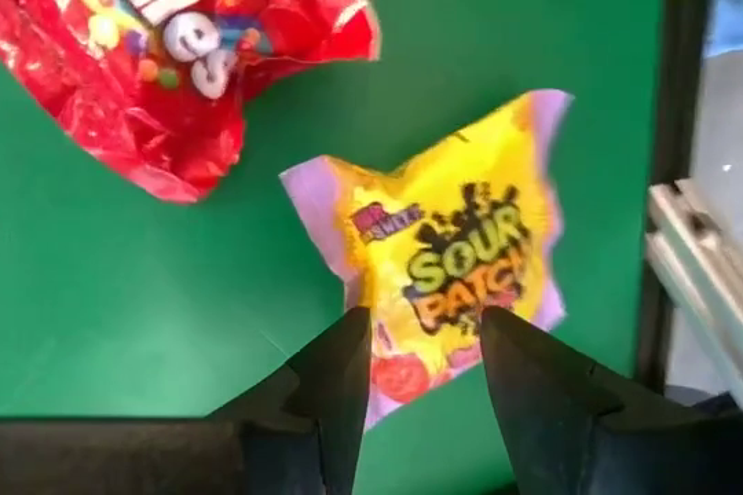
Was the camera aimed too far left to have the red packet at (x=183, y=83) centred?
Answer:
no
Putting the red packet at (x=183, y=83) into the spot the yellow Sour Patch packet at (x=457, y=261) currently occupies means moving it which way in the image, right or left?
Answer:
right
Cropping in from just one edge, from which edge, bottom or top, would the red packet at (x=183, y=83) survive longer than the yellow Sour Patch packet at (x=457, y=261)?
Answer:
bottom
